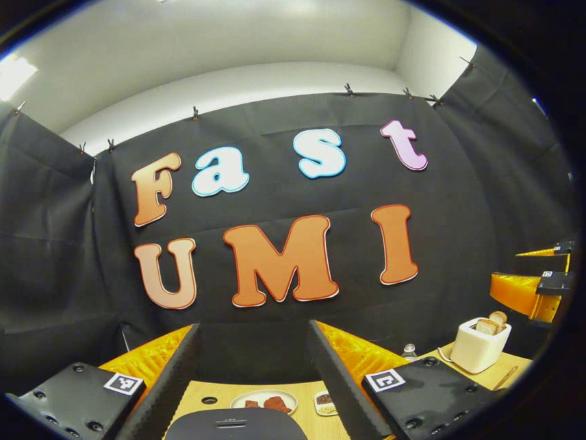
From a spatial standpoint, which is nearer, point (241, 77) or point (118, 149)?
point (118, 149)

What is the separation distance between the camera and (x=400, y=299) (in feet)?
1.998

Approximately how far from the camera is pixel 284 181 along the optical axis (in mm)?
726

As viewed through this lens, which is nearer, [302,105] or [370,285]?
[370,285]

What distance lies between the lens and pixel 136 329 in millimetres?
677

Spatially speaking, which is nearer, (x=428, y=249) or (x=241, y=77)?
(x=428, y=249)

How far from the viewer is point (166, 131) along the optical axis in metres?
0.842

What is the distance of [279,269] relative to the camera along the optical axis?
2.156ft

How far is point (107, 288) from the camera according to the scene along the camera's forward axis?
672 mm

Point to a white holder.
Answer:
[478,350]

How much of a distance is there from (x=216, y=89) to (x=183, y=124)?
321 millimetres

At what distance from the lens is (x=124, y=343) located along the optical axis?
63.3 centimetres

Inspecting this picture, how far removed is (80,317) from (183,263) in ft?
1.720

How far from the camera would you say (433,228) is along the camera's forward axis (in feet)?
2.150

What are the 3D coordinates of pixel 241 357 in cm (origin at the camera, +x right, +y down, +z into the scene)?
(-15.4, 54.9, 61.5)

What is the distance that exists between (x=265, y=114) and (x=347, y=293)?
82.8 cm

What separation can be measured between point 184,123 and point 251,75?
503 millimetres

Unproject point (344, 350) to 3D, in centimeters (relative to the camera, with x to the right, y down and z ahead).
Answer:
(3.3, 8.1, 10.0)
